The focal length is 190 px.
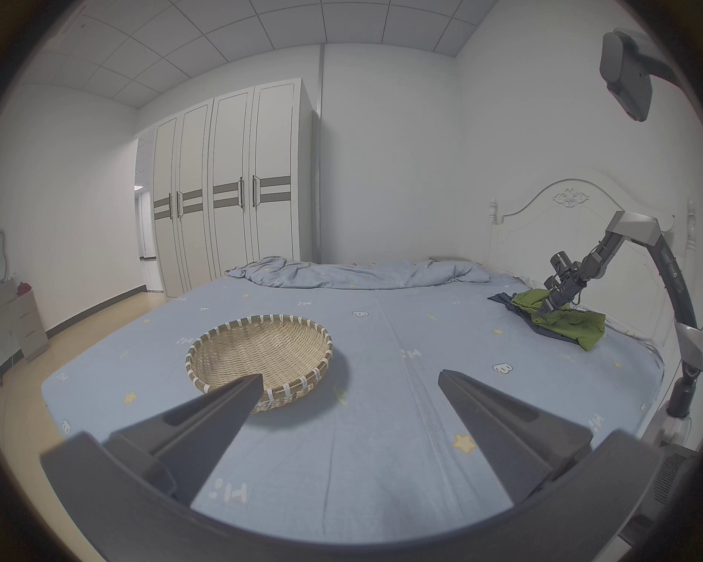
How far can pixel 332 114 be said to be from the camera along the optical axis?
1.538m

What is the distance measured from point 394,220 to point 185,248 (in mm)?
1985

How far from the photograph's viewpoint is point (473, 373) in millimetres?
351

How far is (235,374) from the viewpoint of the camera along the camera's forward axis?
0.330 metres

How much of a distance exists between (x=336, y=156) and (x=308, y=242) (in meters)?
0.886

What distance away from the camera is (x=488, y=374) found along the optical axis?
340 mm

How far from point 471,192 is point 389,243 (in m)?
0.976

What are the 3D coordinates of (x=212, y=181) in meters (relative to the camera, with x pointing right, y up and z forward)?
(-1.121, 0.804, 1.242)

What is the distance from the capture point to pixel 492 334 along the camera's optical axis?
48.9 cm

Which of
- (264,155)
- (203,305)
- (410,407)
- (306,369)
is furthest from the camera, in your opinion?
(264,155)

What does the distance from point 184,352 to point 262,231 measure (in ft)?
3.784

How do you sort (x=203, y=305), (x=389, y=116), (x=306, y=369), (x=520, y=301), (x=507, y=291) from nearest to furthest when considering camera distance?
1. (x=306, y=369)
2. (x=520, y=301)
3. (x=203, y=305)
4. (x=507, y=291)
5. (x=389, y=116)

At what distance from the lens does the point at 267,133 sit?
1.156 m

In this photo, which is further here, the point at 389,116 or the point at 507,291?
the point at 389,116

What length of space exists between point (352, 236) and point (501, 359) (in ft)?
5.451

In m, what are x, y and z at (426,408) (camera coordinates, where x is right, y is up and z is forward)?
(0.129, -0.219, 0.281)

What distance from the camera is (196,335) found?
1.539ft

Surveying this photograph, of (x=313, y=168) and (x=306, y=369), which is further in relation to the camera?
(x=313, y=168)

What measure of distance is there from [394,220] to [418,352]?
1.613m

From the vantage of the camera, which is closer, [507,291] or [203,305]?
[203,305]

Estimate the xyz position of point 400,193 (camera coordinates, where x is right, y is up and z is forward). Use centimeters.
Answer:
(47.7, 85.9, 176.2)

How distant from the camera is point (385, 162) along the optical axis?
5.515 feet

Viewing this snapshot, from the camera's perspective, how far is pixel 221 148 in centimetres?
116.8
